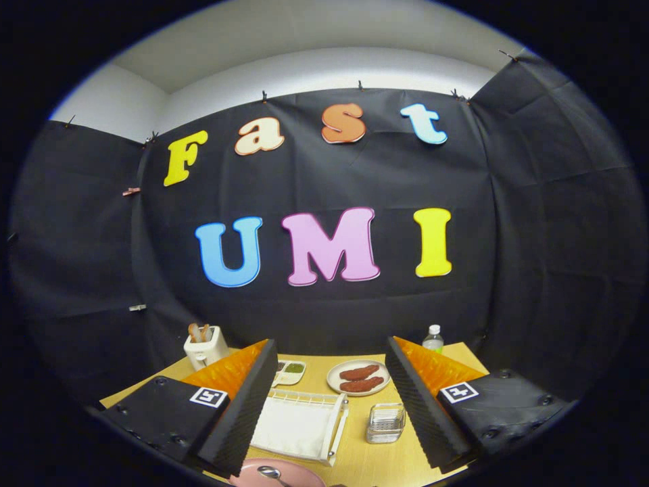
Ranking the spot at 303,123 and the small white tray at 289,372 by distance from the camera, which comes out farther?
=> The spot at 303,123.
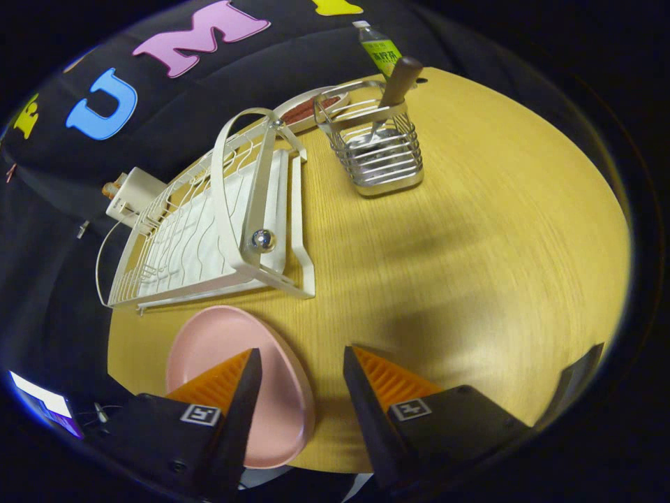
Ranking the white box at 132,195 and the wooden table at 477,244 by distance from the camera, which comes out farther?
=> The white box.
